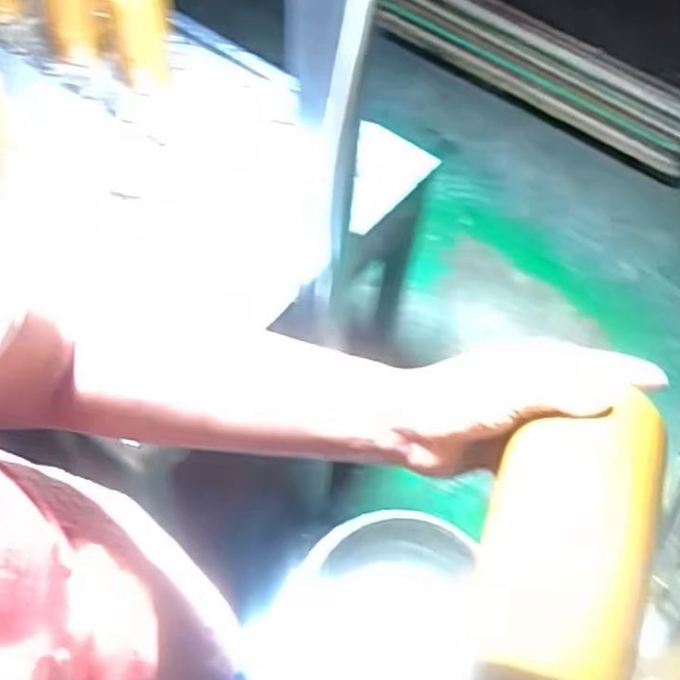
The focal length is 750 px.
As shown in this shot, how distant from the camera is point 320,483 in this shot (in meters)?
1.551

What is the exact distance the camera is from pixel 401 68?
2.101 meters

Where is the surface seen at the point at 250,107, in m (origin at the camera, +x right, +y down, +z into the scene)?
(-0.130, -0.340, 1.083)

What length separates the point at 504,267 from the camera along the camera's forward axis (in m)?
1.877

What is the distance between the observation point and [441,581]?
1.339m

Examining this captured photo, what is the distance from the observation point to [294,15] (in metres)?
0.569

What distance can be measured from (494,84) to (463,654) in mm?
1473

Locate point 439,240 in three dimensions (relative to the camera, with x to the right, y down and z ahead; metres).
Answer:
(0.251, -0.251, 1.867)

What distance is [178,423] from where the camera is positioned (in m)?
0.434

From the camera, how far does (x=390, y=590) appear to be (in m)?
1.367

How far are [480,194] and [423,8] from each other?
1.783 ft

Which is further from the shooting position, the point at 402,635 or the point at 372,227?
the point at 402,635

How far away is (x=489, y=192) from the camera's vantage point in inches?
78.58

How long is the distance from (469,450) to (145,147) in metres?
0.748

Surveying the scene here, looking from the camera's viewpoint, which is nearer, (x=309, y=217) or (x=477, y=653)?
(x=309, y=217)

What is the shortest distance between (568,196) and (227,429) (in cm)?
175.0

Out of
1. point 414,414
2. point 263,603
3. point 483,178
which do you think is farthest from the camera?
point 483,178

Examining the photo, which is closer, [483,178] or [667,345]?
[667,345]

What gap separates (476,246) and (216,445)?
152.2 centimetres

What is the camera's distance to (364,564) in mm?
1390

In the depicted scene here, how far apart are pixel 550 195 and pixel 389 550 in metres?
1.098

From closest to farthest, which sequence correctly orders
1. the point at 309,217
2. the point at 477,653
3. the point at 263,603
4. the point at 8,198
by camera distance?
the point at 309,217 < the point at 8,198 < the point at 477,653 < the point at 263,603

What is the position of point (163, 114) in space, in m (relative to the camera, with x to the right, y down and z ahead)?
(-0.247, -0.318, 1.049)
